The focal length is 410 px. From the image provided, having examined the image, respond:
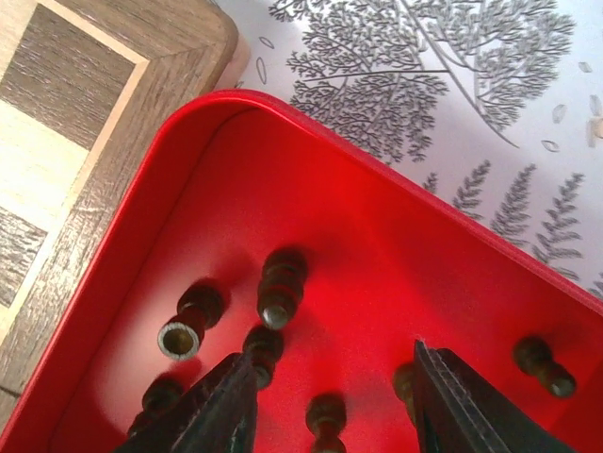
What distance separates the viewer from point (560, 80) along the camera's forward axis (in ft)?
0.467

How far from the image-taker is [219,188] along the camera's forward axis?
0.151 m

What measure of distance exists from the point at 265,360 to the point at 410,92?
0.362ft

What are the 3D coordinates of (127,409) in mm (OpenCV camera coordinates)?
(-72, 76, 174)

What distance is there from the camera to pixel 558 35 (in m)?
0.140

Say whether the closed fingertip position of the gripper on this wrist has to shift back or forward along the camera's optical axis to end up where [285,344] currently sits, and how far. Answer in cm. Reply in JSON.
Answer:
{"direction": "forward", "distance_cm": 7.0}

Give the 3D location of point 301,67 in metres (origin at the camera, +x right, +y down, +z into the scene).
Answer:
(0.000, -0.057, 0.146)

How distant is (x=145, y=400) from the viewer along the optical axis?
16.6 cm

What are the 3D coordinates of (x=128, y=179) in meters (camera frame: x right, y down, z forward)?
(-0.054, -0.015, 0.131)

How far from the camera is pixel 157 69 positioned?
0.124 metres

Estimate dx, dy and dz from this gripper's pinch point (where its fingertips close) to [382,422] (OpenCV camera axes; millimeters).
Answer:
(25, 49, 76)

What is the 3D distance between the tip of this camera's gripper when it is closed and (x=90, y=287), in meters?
0.067

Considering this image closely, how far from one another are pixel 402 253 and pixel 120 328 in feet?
0.377

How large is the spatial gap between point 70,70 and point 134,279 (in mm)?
75

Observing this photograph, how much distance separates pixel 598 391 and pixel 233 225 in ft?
0.529

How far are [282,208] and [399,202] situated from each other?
4.4 centimetres

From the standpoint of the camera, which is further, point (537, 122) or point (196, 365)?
point (196, 365)

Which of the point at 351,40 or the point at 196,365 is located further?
the point at 196,365

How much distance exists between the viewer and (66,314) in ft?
0.337

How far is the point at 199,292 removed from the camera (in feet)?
0.510

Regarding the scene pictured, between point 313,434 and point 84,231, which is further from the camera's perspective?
point 313,434

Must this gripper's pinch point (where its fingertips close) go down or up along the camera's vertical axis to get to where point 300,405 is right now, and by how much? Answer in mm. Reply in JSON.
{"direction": "down", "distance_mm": 40}

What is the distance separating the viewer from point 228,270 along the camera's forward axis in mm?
158

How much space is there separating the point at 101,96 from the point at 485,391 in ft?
0.422

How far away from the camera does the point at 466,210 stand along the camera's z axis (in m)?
0.153
